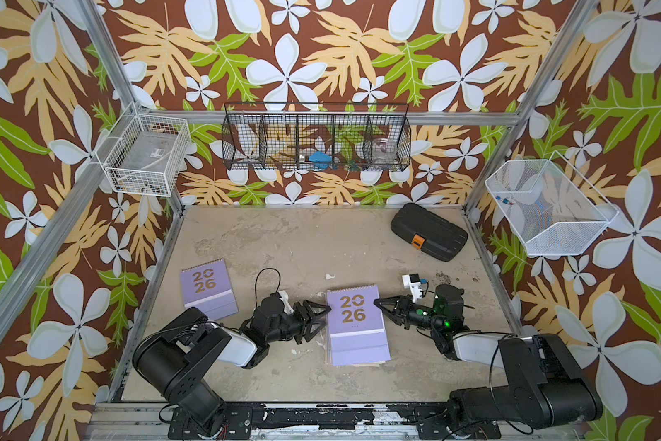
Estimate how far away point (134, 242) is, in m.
0.972
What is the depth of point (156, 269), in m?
1.104
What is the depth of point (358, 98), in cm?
92.1
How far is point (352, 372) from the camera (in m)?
0.839
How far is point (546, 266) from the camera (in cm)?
85.7
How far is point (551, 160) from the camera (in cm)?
83.9
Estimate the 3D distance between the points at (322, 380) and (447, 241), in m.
0.623
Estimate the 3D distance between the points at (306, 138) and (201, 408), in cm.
79.6
